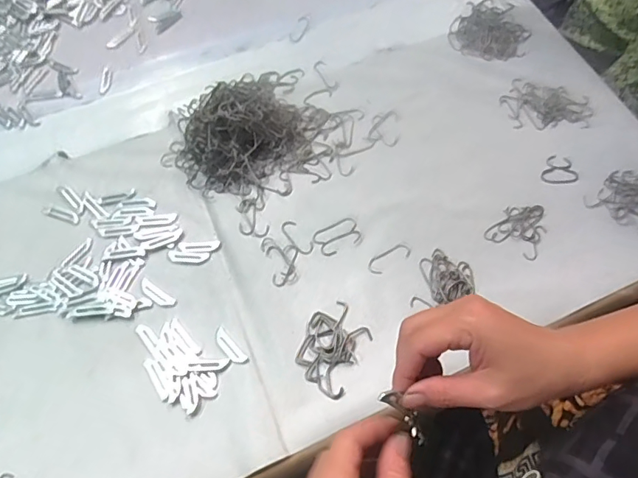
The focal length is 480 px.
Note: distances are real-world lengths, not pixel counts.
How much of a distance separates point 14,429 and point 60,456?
4.7 cm

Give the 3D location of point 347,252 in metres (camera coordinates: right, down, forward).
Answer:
(0.030, 0.014, 0.467)

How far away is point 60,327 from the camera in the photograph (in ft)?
1.54

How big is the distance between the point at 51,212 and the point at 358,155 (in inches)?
12.36

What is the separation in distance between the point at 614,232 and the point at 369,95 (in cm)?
30.1

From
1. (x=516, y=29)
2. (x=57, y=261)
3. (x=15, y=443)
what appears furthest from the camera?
(x=516, y=29)

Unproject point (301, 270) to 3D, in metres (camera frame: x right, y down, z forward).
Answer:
(-0.014, 0.031, 0.466)

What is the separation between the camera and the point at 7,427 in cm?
43.4

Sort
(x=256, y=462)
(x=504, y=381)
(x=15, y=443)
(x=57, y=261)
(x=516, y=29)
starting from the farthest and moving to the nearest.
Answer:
(x=516, y=29) → (x=57, y=261) → (x=15, y=443) → (x=256, y=462) → (x=504, y=381)

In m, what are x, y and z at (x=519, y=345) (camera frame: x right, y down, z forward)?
(0.121, 0.064, 0.274)

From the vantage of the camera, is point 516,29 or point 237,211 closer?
point 237,211

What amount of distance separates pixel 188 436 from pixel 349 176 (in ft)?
0.93

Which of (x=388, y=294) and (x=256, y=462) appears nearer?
(x=256, y=462)

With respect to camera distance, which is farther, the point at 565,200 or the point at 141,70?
the point at 141,70

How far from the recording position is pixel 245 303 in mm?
455

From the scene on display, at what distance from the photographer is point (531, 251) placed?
44.4cm

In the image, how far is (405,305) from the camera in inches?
17.21

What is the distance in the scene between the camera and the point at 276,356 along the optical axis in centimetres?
42.9

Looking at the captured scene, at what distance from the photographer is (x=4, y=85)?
61.8cm

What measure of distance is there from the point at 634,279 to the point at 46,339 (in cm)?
53.9

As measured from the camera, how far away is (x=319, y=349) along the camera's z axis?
425mm

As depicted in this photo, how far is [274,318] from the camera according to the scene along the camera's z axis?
44.5cm

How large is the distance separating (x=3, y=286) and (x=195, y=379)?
211mm
